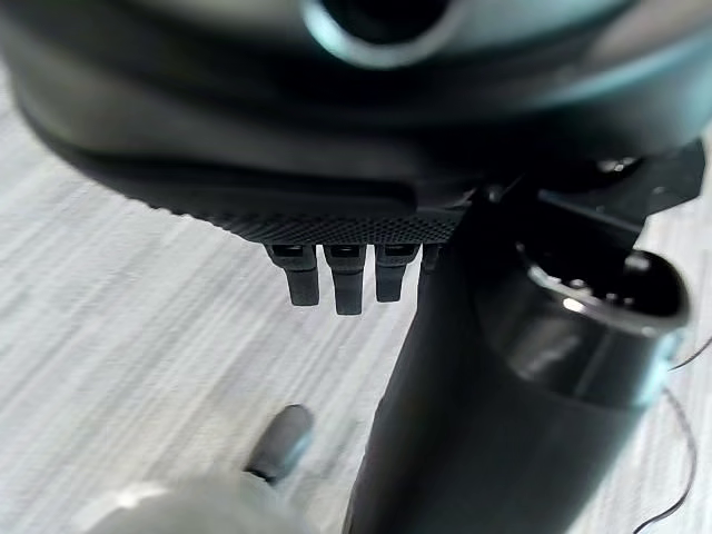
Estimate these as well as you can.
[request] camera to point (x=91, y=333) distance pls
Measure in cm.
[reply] Looks like 53.5 cm.
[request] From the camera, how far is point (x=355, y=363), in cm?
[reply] Its depth is about 58.8 cm.
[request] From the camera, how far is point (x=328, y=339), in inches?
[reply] It's roughly 23.4 in from the lens.
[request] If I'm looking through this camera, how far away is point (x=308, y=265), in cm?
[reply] The depth is 13.9 cm.
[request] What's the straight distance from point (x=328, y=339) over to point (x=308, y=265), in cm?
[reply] It comes to 47.2 cm.
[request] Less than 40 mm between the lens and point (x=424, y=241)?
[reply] no
